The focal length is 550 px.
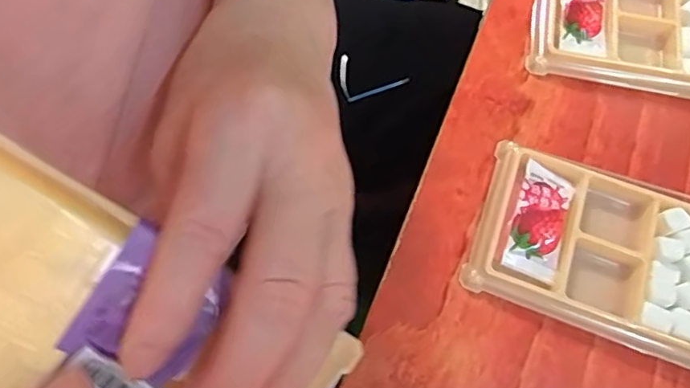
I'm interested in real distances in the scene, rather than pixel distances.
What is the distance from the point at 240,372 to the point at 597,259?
195mm

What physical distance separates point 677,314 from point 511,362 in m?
0.078

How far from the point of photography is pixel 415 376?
25.8 cm

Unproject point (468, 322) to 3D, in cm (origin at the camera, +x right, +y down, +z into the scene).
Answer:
(5.7, 6.0, 26.7)

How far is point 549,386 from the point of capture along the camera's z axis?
0.260 metres

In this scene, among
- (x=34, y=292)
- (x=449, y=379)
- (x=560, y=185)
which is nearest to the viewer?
(x=34, y=292)

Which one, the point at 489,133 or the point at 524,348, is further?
the point at 489,133

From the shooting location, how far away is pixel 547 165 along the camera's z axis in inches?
11.25

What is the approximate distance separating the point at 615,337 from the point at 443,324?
2.99 inches

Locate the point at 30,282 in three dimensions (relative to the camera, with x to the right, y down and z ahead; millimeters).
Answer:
(-85, 24, 142)

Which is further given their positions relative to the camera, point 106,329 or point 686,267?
point 686,267

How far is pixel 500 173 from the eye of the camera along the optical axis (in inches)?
11.40

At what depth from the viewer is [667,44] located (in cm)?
32.0

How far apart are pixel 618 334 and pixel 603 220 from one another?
0.057m

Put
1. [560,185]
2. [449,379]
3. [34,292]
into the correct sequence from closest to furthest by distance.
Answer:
[34,292]
[449,379]
[560,185]

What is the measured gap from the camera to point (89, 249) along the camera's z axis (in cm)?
14.6

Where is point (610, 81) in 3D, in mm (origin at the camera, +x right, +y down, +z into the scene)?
(143, -62, 312)

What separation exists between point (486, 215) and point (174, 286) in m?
0.178

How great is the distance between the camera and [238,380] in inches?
5.98

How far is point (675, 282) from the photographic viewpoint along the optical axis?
0.875 feet

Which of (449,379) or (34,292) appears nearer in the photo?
(34,292)

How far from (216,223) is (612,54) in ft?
0.840

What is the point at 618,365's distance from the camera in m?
0.265
